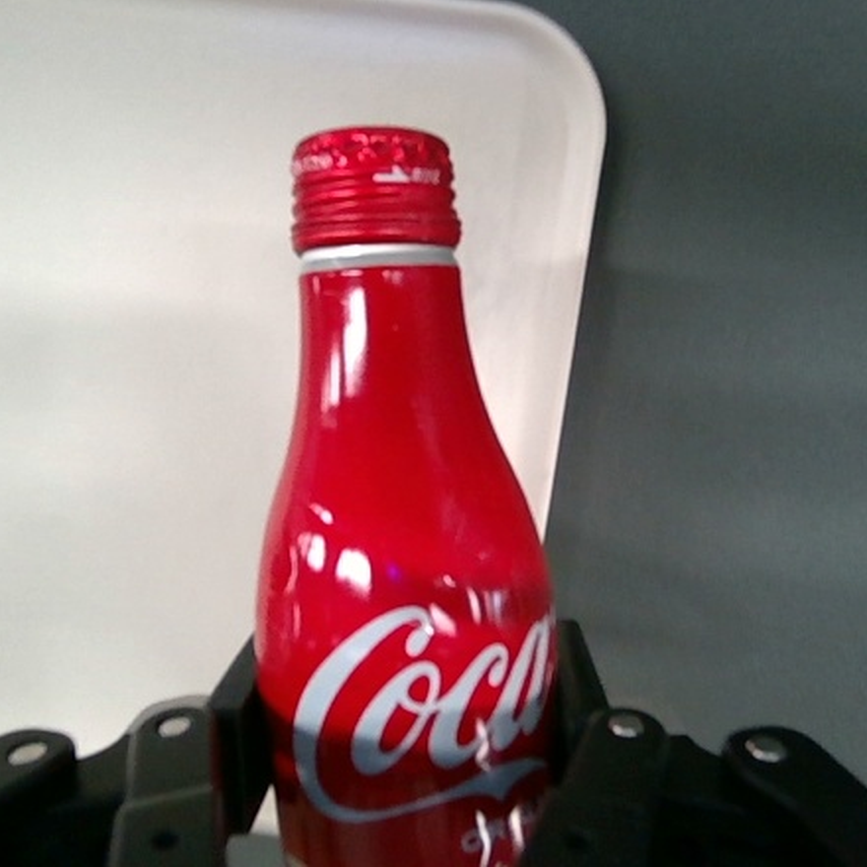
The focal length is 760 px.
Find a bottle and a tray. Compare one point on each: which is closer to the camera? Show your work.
Bottle: pixel (402, 596), depth: about 10.7 cm
Tray: pixel (62, 129), depth: about 23.6 cm
Depths: 10.7 < 23.6
Closer to the camera: bottle
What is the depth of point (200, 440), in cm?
24.6
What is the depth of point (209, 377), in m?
0.243
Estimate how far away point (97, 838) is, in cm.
7.7
